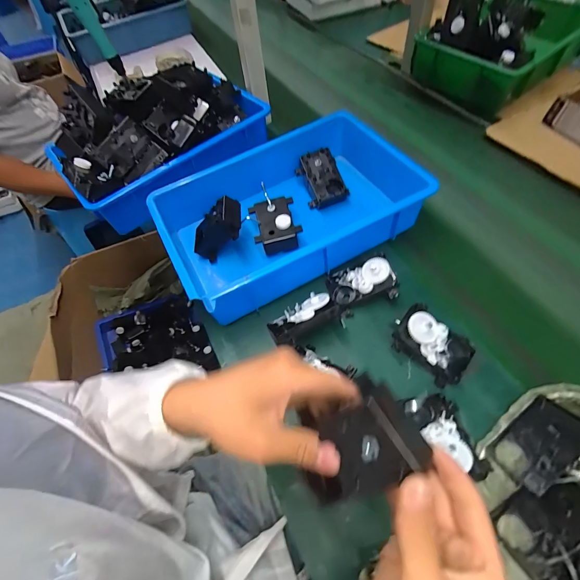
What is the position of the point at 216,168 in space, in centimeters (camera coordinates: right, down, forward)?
(-13.4, -22.1, 57.6)

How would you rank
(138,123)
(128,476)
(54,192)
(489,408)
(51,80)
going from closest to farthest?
(128,476) < (489,408) < (138,123) < (54,192) < (51,80)

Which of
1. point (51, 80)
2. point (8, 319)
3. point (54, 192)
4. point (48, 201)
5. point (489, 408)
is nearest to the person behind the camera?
point (489, 408)

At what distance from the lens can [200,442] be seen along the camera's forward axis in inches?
11.74

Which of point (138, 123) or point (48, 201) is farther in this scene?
point (48, 201)

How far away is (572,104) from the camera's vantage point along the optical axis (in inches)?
24.12

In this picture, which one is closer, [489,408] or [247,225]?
[489,408]

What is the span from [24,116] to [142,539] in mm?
1049

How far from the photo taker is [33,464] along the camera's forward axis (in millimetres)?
261

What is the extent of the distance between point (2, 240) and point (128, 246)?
4.123ft

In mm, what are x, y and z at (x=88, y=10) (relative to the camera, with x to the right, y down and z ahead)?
(-481, -667, 754)

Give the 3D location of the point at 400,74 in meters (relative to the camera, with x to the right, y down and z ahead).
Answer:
(0.286, -0.557, 0.818)

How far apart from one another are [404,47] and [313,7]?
0.397 metres

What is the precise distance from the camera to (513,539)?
1.079 feet

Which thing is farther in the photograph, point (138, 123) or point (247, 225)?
point (138, 123)

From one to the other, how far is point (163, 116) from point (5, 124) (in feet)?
1.649

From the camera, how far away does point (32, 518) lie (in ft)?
0.735

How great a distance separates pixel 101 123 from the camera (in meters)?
0.579

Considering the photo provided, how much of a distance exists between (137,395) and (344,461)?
188 mm

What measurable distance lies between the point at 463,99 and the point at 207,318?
101.5 cm

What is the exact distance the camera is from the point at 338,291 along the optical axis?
1.629 ft

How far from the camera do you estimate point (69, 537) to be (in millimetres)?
238

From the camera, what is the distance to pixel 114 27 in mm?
1012
